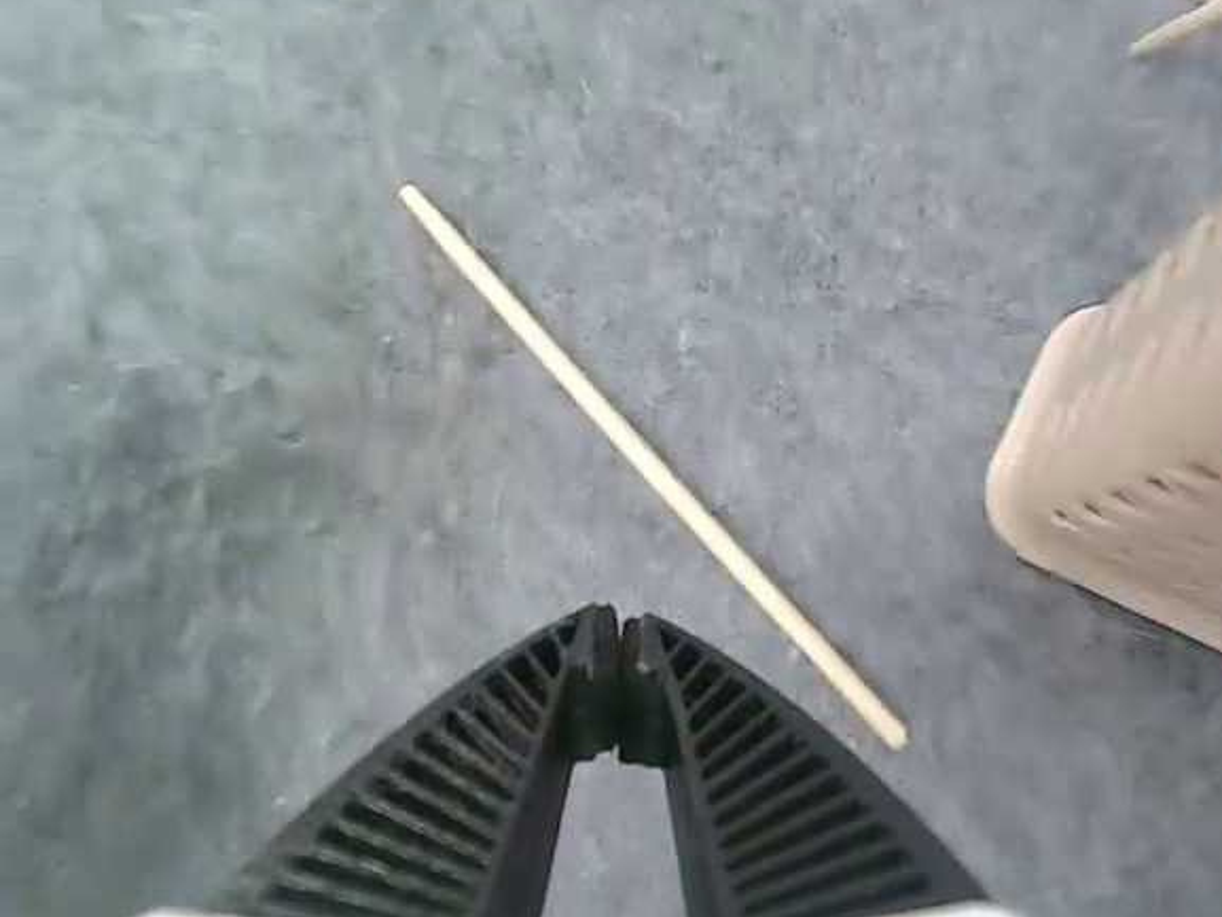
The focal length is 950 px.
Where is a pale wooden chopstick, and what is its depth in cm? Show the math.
Position in the image: (647, 462)
Endpoints: (400, 189), (903, 745)
Size in pixels = sqrt((903 - 400)^2 + (745 - 189)^2) = 750 px
Actual size: about 19.8 cm
Depth = focal length * actual size / size in pixels = 950 * 19.8 / 750 = 25.1 cm
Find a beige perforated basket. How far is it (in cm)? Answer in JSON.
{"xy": [1208, 462], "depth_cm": 14.9}
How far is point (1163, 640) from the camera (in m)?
0.241
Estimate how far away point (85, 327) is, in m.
0.257
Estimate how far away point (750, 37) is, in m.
0.270
